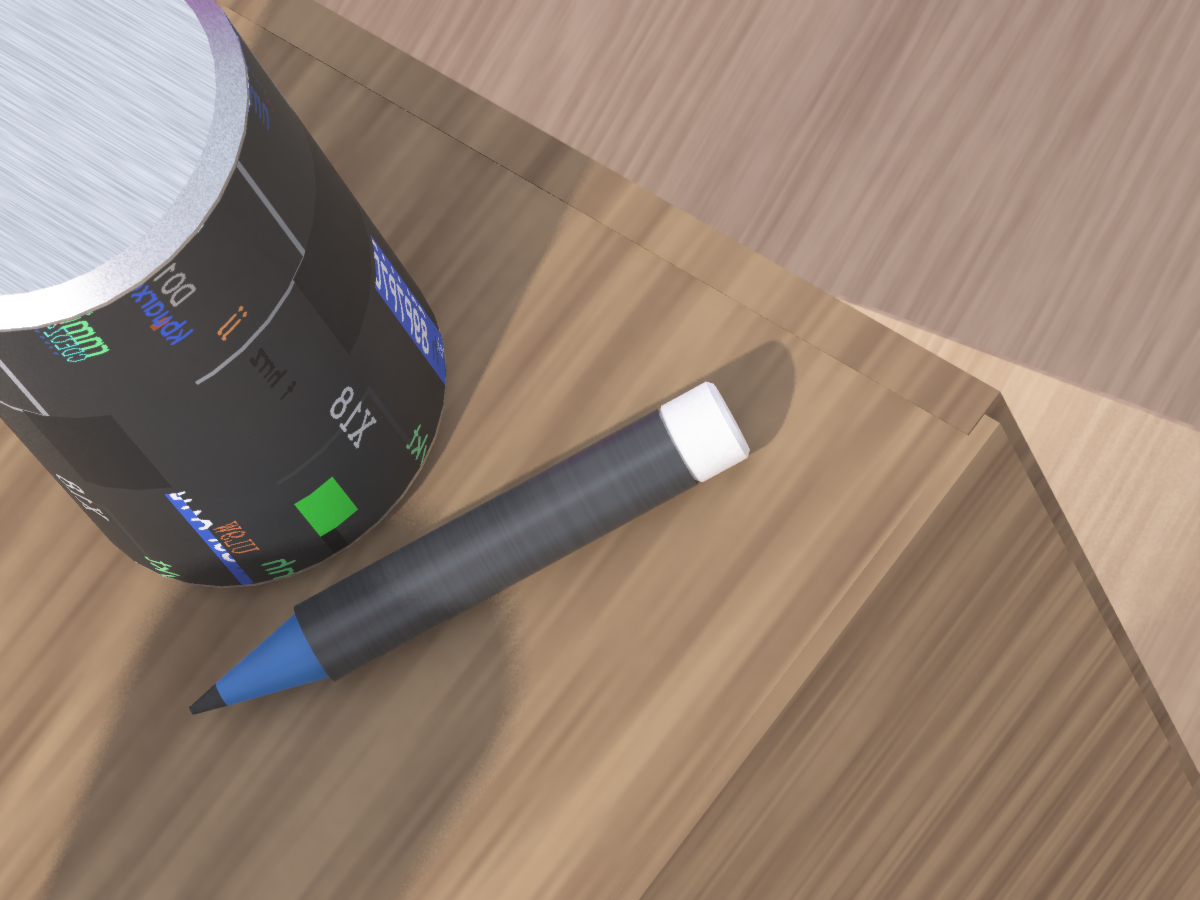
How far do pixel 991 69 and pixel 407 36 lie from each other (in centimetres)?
31.0

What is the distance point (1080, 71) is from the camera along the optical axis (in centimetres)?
244.9

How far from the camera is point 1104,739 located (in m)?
1.000

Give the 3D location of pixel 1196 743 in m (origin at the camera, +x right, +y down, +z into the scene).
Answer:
(0.163, 0.080, 1.398)

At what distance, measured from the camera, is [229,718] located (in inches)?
36.44

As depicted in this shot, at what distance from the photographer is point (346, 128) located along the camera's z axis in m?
0.977

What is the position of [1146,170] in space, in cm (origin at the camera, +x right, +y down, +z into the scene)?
(25.8, -13.2, 241.2)

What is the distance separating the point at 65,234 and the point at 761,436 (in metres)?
0.141

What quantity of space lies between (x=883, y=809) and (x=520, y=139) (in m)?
0.144

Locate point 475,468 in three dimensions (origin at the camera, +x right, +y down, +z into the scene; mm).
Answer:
(-23, 3, 934)

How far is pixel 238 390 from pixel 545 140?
0.109 meters

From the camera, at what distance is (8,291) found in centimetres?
84.6

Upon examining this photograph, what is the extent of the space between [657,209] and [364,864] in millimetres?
136

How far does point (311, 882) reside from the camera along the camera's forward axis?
2.970 feet

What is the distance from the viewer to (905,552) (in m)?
0.900

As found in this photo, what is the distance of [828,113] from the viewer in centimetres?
248.2

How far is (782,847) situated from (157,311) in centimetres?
15.6

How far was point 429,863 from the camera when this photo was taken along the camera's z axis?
0.900m
